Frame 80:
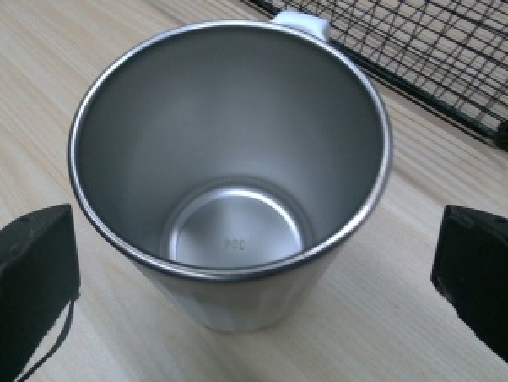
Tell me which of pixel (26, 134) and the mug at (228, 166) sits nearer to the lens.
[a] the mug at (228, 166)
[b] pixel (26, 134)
[a]
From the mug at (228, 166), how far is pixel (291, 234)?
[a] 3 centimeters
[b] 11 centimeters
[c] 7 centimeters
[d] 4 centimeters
[d]
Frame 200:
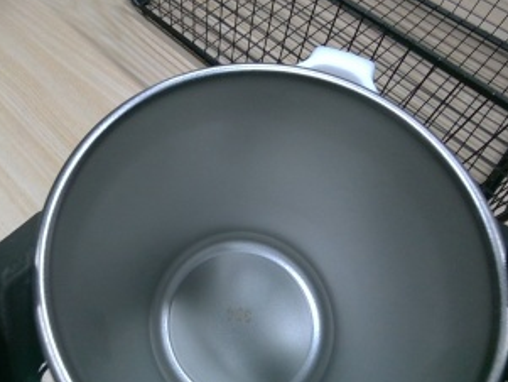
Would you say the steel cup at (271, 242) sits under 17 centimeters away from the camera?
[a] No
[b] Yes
[b]
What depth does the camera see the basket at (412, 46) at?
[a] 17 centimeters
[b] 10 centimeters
[a]
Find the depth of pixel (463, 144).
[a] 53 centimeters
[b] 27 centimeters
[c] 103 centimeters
[b]
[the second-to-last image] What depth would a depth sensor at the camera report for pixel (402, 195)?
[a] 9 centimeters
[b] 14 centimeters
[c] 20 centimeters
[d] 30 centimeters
[c]
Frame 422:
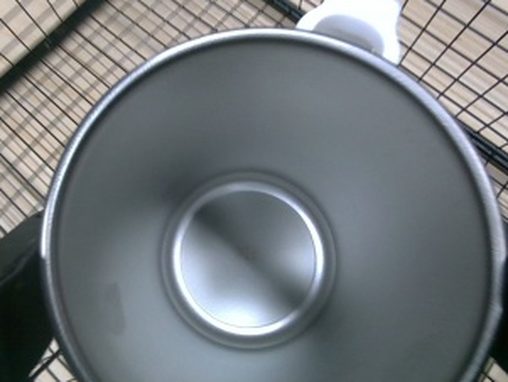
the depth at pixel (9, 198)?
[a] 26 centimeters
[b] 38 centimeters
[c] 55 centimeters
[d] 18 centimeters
[d]
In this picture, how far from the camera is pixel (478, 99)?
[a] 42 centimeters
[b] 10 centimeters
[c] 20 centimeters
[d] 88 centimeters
[c]
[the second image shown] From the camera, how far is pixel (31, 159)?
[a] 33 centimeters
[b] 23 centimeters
[b]
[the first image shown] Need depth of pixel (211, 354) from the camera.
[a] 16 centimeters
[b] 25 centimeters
[a]
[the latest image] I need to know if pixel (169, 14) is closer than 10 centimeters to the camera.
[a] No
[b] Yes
[a]
